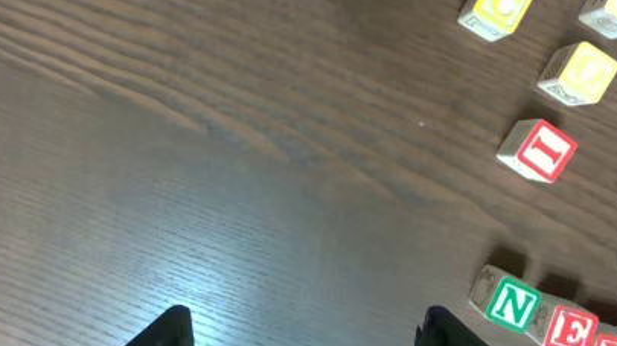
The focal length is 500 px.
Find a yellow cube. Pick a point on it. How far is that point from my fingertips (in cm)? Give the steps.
Where the fingertips would meet: at (297, 335), depth: about 9.5 cm
Yellow cube: at (581, 69), depth: about 30.9 cm
Forward = object depth - fingertip depth = 30.9 - 9.5 = 21.4 cm
Right of the fingertips: about 17.6 cm
Down from the fingertips: about -9.1 cm
Straight-line distance = sqrt(forward^2 + right^2 + down^2) = sqrt(21.4^2 + 17.6^2 + (-9.1)^2) = 29.2 cm
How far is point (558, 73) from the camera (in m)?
0.315
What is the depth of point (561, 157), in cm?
31.0
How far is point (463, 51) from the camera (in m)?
0.336
